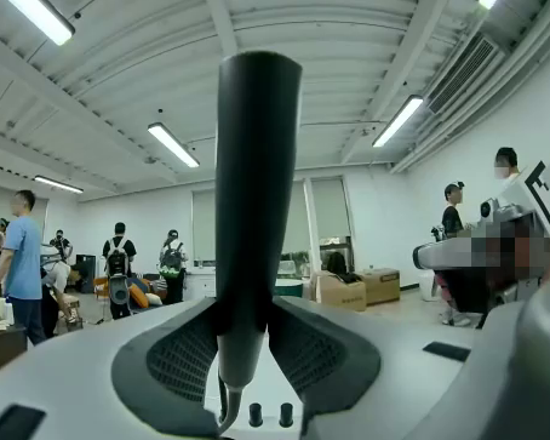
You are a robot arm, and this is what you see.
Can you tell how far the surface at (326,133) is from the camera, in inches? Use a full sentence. In this image, the depth of the surface at (326,133) is roughly 112.1 inches.
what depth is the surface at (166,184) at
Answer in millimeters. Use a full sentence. The surface at (166,184) sits 3553 millimeters from the camera.
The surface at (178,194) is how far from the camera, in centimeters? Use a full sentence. In camera coordinates, the surface at (178,194) has a depth of 373.1 centimeters.
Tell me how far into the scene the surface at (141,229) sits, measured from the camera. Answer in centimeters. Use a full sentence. Seen from the camera, the surface at (141,229) lies at a depth of 353.8 centimeters.
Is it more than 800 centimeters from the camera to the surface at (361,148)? No
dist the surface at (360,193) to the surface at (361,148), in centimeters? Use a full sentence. The actual distance between the surface at (360,193) and the surface at (361,148) is close to 93.0 centimeters.
